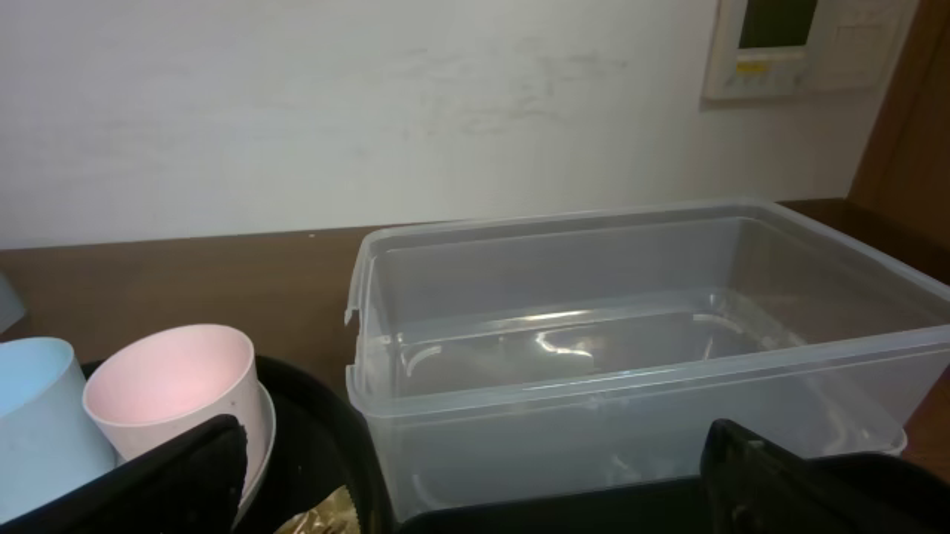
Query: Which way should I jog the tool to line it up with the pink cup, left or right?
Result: Left.
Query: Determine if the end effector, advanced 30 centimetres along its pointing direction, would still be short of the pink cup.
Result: No.
